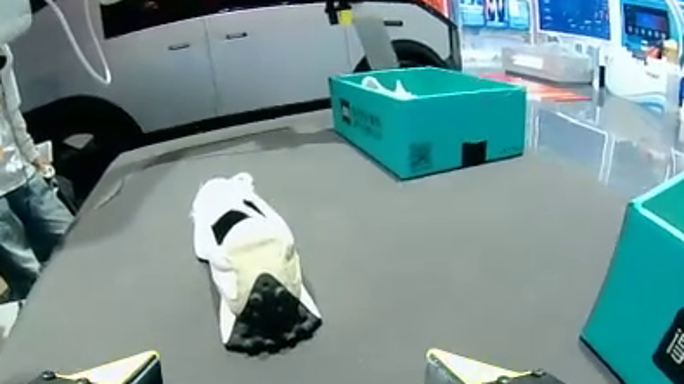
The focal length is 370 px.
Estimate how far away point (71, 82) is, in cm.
221.9
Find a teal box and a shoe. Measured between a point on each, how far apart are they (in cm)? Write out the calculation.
Teal box: pixel (464, 121), depth ≈ 56.7 cm
Shoe: pixel (245, 243), depth ≈ 28.1 cm
Offset across the image ≈ 38.4 cm
Depth offset = 56.7 - 28.1 = 28.6 cm
Distance = sqrt(offset across the image^2 + depth offset^2) = sqrt(38.4^2 + 28.6^2) = 47.9 cm
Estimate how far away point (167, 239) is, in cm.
53.0
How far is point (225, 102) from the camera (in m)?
2.580
